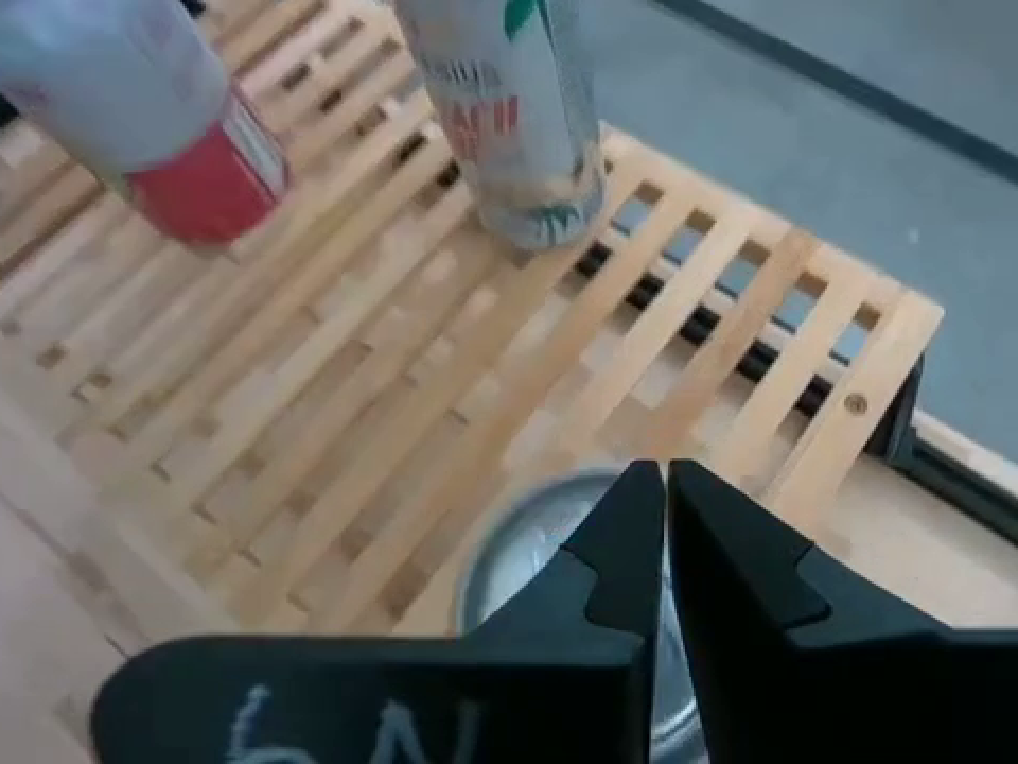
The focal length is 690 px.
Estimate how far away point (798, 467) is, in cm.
25.1
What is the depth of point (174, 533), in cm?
25.6
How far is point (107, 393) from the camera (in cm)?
27.9
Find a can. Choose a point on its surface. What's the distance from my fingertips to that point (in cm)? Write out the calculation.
Where the fingertips would meet: pixel (675, 494), depth ≈ 10.9 cm
Can: pixel (497, 51), depth ≈ 19.7 cm
Forward = object depth - fingertip depth = 19.7 - 10.9 = 8.8 cm
Right of the fingertips ≈ -4.2 cm
Down from the fingertips ≈ -11.1 cm
Distance = √(forward² + right² + down²) = √(8.8² + (-4.2)² + (-11.1)²) = 14.8 cm
